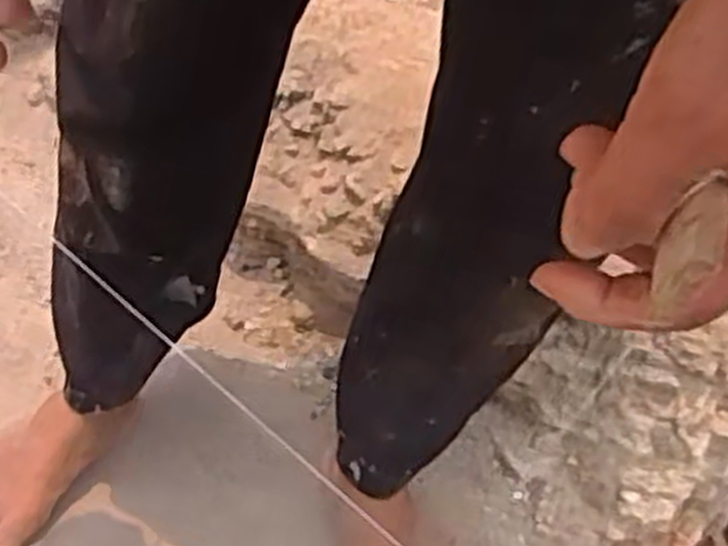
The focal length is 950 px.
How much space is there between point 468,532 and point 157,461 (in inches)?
10.92

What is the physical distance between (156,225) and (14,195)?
423 mm

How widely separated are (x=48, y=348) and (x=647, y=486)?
53.2cm

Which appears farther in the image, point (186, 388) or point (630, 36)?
point (186, 388)

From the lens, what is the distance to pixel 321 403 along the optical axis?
2.945 ft

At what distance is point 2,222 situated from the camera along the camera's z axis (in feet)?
3.108

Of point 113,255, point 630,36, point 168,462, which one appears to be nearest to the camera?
point 630,36

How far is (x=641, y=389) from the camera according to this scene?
827mm

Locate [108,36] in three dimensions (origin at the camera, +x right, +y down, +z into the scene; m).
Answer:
(-0.140, -0.131, 0.519)

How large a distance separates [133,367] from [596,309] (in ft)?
1.578

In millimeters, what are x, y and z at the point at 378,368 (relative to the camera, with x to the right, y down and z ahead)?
(7, 70, 706)

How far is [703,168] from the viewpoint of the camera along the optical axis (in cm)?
29.7

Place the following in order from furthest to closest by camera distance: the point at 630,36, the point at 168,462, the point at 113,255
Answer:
the point at 168,462 → the point at 113,255 → the point at 630,36

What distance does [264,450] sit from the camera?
850 mm

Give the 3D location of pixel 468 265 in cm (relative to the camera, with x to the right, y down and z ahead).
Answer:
(5.4, -0.3, 57.3)

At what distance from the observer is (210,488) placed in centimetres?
81.5

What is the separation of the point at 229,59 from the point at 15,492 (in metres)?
0.389

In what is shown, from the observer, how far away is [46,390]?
0.828 m

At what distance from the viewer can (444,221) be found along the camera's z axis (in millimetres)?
589

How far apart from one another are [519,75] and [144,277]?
28.7cm

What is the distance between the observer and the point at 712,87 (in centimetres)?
28.3
